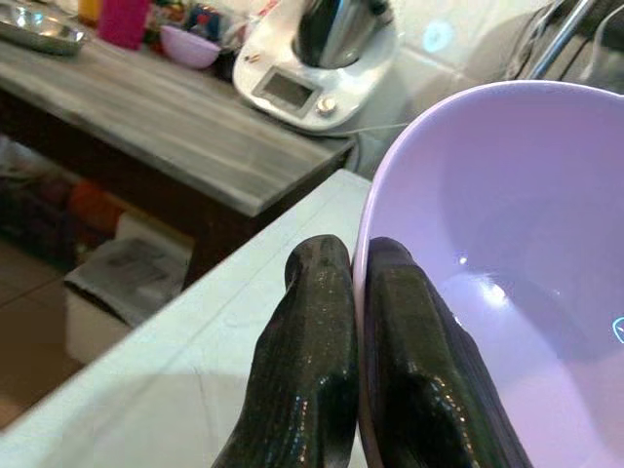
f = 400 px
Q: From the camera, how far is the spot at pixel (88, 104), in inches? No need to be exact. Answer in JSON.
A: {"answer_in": 19}
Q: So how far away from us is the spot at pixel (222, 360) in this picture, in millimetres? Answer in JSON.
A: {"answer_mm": 219}
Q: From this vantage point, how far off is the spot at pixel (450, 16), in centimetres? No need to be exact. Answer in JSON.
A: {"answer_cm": 90}
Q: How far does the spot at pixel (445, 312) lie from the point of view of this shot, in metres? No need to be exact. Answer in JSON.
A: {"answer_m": 0.07}
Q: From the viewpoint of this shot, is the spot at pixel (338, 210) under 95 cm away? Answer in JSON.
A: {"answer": true}
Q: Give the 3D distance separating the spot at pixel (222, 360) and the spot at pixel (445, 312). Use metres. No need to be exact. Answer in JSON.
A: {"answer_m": 0.18}
